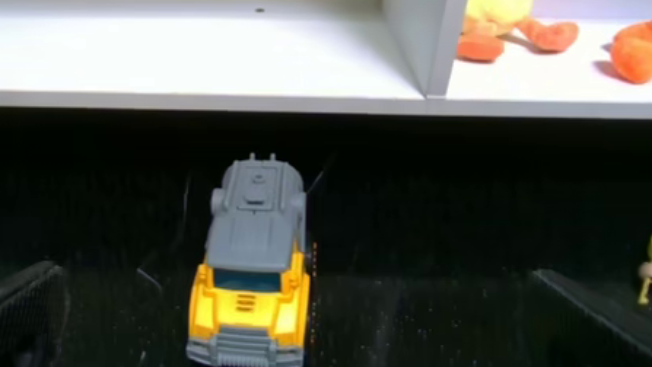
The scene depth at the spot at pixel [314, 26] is 15 inches.
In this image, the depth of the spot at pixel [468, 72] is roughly 13 inches.
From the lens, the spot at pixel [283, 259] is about 9 inches away.
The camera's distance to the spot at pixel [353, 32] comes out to 15 inches.
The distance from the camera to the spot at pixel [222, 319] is 9 inches.
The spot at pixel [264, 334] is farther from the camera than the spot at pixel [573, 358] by 5 inches.
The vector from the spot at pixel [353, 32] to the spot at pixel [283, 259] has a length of 9 inches.
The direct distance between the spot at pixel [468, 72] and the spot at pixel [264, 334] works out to 9 inches.
